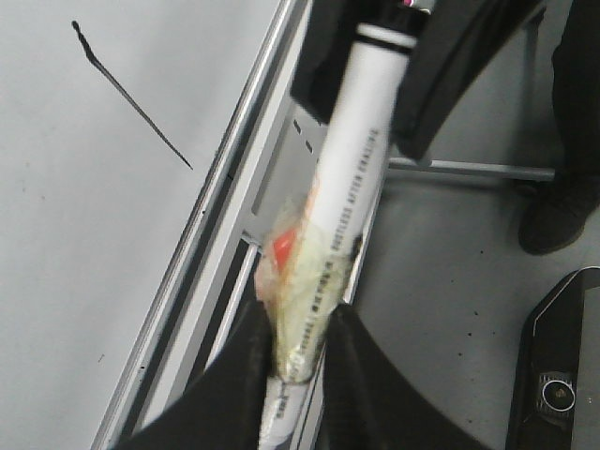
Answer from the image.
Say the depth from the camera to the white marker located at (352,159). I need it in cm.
9.6
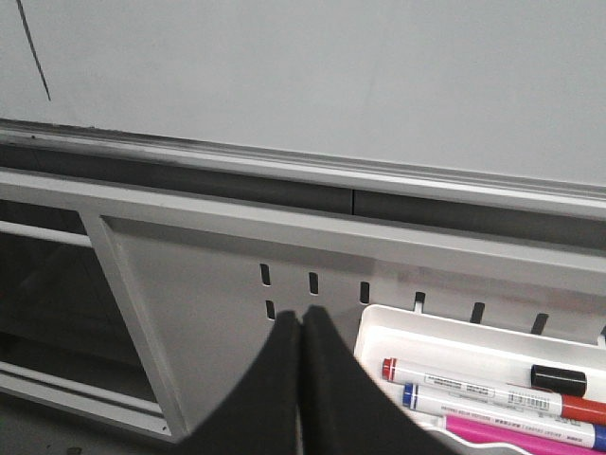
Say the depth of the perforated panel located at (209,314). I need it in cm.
41.9
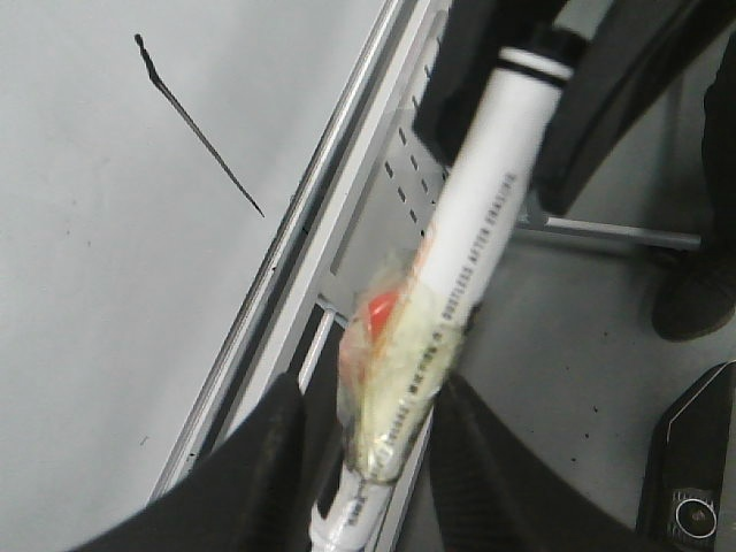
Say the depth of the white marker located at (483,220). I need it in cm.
9.9
